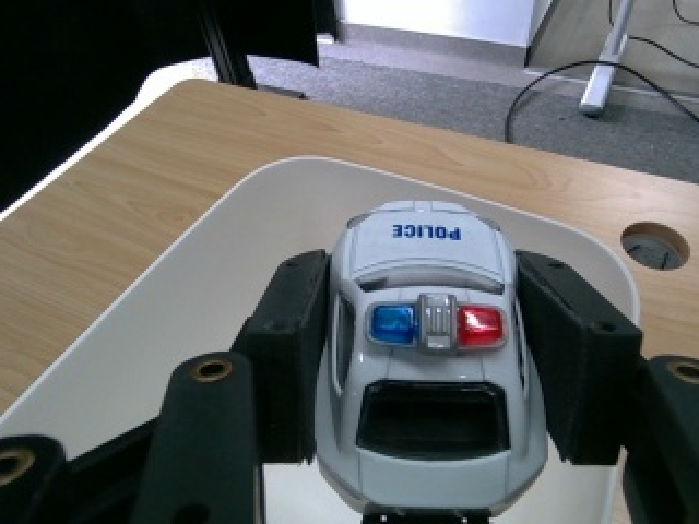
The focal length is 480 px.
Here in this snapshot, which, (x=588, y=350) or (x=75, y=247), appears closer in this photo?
(x=588, y=350)

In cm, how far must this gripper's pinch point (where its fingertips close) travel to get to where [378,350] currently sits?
4.7

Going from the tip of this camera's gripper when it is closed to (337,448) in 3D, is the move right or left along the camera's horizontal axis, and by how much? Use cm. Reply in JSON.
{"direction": "left", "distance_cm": 1.8}

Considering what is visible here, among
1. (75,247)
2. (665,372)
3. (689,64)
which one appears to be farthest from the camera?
(689,64)

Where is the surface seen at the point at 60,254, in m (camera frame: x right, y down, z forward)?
(-0.251, -0.007, 0.427)

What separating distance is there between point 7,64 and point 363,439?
1302 millimetres

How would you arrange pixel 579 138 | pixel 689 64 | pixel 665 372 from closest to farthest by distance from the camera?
1. pixel 665 372
2. pixel 579 138
3. pixel 689 64

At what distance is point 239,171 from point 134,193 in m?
0.10

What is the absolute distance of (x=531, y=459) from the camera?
62 mm

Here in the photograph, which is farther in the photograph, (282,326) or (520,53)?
(520,53)

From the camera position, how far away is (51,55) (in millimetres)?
1128

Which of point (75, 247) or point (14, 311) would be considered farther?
point (75, 247)

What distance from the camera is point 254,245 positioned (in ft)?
0.82

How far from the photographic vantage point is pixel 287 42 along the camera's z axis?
143.7 centimetres

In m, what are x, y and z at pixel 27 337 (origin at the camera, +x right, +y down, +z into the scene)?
(-0.243, 0.057, 0.374)

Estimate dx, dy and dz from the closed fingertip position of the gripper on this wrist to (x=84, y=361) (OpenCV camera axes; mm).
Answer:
(-115, 31, 72)

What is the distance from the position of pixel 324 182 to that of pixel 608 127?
1.47 metres

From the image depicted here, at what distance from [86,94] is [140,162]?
923mm

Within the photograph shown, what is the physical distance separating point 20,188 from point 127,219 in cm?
91.0

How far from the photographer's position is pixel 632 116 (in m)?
1.43

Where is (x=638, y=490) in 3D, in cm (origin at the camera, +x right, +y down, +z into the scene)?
(4.1, 3.2, 6.4)

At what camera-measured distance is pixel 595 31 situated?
1.76 metres

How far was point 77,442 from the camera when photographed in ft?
0.62

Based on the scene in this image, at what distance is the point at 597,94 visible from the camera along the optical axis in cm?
145.5

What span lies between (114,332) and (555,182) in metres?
0.37

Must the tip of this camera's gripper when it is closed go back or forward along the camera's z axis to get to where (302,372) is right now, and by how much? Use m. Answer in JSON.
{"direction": "back", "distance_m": 0.041}

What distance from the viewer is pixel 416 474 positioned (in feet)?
0.20
